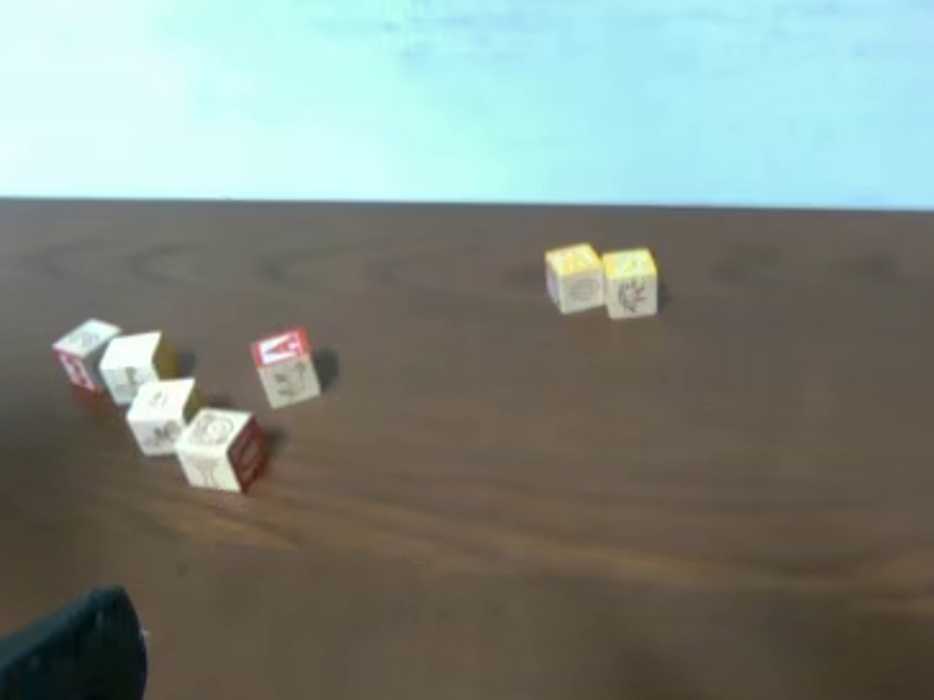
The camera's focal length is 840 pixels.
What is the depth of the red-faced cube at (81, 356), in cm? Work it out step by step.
Physical span ≈ 3.9 cm
Endpoints: (74, 382), (92, 321)
Apparent span = sqrt((92 - 74)^2 + (382 - 321)^2) = 64 px
Distance from the camera = focal length * physical span / apparent span = 840 * 3.9 / 64 = 51.2 cm
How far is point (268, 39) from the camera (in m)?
0.62
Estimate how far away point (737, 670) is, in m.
0.33
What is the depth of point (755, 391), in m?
0.46
